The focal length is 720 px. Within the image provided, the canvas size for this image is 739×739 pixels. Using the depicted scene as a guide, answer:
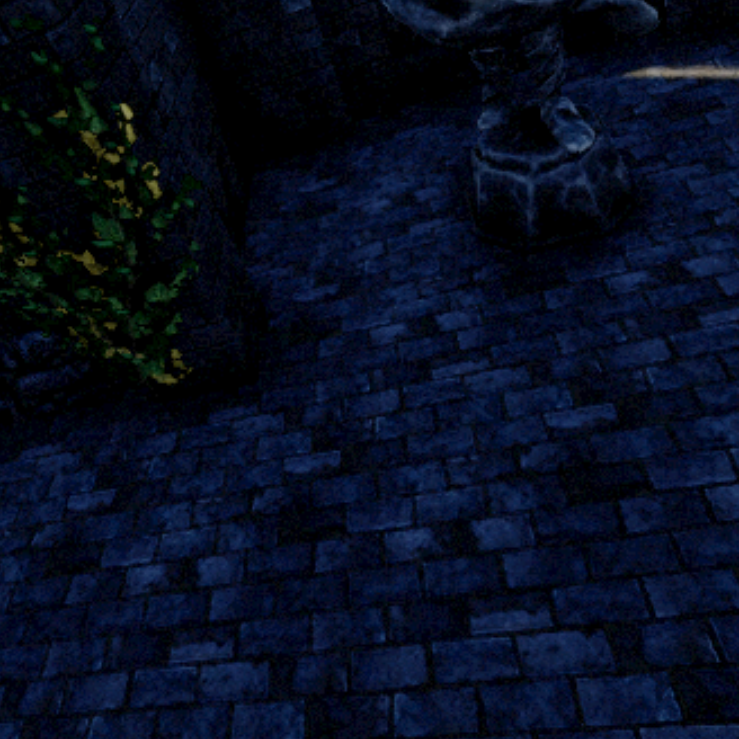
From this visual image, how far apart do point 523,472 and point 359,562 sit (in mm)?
960

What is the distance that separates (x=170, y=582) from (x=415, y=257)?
2762 mm

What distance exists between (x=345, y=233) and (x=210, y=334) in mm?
1725

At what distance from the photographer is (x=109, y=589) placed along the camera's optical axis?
13.7 ft

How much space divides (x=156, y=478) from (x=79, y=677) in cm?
116

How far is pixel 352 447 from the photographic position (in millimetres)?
4400

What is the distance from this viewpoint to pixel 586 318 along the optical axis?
458cm

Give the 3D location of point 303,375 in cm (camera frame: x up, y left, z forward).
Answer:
(-1, 47, 489)

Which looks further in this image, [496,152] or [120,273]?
[496,152]

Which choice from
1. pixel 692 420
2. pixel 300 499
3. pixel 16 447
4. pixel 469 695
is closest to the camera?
pixel 469 695

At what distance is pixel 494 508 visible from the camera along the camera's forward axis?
155 inches

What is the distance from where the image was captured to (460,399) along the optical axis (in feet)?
14.5

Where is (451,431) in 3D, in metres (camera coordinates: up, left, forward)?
(-0.31, -0.43, 4.30)

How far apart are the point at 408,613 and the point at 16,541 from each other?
101 inches

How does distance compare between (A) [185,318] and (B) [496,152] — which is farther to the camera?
(B) [496,152]

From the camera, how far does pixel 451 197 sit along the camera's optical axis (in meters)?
5.76

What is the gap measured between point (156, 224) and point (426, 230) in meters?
2.34

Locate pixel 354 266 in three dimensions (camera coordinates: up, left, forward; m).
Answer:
(0.81, 0.13, 5.50)

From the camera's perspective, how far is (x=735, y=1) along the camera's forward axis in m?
6.14

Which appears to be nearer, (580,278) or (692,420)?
(692,420)

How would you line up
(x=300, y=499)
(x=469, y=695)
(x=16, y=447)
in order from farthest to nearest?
1. (x=16, y=447)
2. (x=300, y=499)
3. (x=469, y=695)

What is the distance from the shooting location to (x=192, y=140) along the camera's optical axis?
539 cm

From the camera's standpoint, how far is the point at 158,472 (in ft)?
15.3
